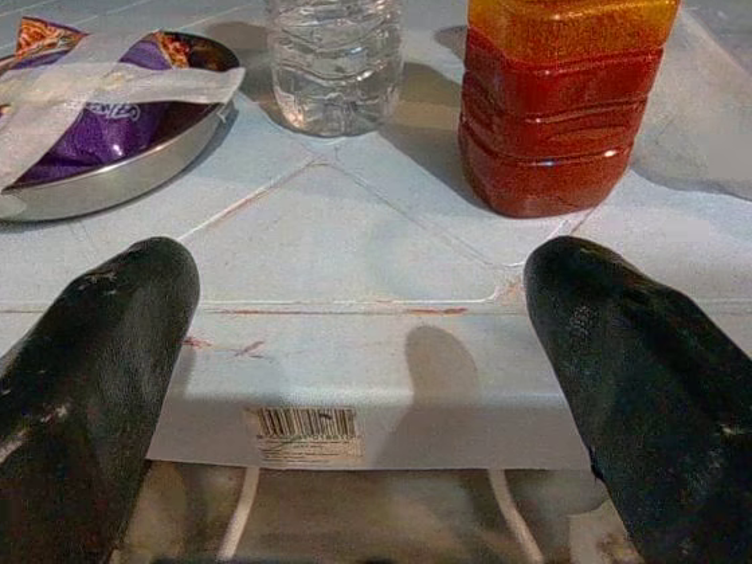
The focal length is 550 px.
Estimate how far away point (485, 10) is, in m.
0.17
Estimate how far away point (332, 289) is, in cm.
17.9
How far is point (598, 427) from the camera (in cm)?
7.7
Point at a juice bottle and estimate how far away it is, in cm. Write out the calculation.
Location: (578, 69)
Endpoints: (465, 57), (659, 72)
Size in the image = √((659 − 465)² + (72 − 57)²) = 195 px
True size ≈ 5.9 cm
Distance = focal length × true size / size in the image = 550 × 5.9 / 195 = 16.6 cm
